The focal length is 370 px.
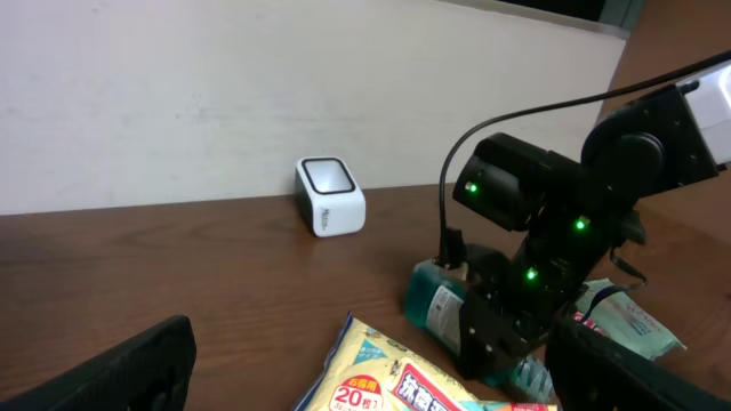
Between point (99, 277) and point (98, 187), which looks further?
point (98, 187)

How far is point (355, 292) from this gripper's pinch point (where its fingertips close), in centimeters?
38.1

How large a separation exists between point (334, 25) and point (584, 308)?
0.54m

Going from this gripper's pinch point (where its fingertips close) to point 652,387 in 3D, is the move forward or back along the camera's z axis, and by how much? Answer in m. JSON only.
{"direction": "back", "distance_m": 0.035}

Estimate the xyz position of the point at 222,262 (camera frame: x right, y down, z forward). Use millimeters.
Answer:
(-191, 73, 484)

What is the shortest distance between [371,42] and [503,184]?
1.441 feet

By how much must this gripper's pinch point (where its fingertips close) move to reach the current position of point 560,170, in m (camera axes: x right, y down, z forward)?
(0.141, -0.059, 0.174)

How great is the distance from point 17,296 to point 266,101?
395mm

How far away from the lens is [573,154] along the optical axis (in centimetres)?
102.2

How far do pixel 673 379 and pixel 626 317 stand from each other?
18.62 inches

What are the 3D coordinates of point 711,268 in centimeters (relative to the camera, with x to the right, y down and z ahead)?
(61.1, 11.2, 65.5)

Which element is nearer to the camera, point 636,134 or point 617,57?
point 636,134

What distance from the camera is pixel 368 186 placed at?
0.76 meters

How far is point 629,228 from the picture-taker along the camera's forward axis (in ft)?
0.84

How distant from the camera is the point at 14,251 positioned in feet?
1.46

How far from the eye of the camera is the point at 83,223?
0.52 m

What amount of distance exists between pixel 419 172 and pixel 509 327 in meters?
0.53

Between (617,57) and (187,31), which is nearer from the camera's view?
(187,31)

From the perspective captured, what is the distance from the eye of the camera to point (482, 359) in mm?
339

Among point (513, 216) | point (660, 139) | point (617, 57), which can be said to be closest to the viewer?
point (660, 139)

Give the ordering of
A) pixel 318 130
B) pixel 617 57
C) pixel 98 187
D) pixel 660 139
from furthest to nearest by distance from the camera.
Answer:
pixel 617 57
pixel 318 130
pixel 98 187
pixel 660 139

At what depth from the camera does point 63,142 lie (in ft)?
1.65

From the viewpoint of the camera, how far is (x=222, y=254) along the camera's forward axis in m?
0.50

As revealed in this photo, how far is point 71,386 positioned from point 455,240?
360 mm

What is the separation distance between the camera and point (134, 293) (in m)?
0.41

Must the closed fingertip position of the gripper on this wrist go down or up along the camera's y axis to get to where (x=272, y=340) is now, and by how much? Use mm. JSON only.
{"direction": "down", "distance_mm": 106}

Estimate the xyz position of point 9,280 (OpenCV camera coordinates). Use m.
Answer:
(-0.394, 0.082, 0.403)
